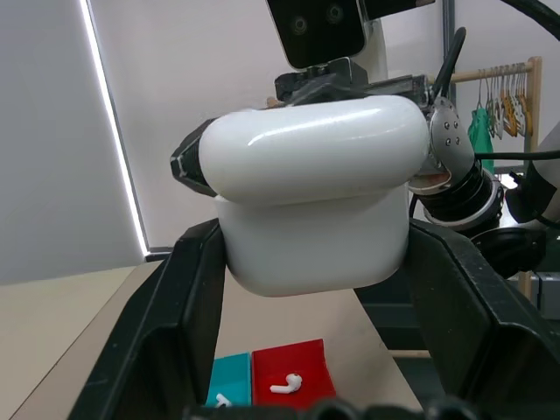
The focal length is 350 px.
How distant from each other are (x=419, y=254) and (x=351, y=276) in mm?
18

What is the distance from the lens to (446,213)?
0.954ft

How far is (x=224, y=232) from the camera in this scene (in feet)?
0.299

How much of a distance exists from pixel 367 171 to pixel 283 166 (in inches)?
0.71

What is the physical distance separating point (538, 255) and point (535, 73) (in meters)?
0.746

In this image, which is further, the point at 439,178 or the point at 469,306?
the point at 439,178

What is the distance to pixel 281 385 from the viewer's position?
0.323 metres

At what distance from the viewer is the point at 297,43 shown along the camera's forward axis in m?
0.163

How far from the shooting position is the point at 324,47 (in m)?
0.161

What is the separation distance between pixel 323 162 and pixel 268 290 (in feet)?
0.137

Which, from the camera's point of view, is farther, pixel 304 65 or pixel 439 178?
pixel 439 178

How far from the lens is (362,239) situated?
8.9 centimetres

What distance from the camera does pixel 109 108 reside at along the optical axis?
1096 mm

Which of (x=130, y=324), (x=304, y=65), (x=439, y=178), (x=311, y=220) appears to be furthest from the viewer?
(x=439, y=178)

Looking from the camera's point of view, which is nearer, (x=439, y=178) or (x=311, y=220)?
(x=311, y=220)

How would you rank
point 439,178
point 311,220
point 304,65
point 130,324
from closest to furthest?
1. point 130,324
2. point 311,220
3. point 304,65
4. point 439,178

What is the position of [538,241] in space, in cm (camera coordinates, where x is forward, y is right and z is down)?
(29.7, 22.6, 2.6)

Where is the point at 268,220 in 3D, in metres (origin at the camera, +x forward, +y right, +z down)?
(0.087, -0.003, 0.002)

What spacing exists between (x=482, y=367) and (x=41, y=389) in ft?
1.549

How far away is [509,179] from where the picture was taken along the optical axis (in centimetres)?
32.5

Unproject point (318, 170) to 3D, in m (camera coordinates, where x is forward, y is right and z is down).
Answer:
(0.073, 0.008, -0.009)

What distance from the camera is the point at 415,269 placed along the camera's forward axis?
0.296ft
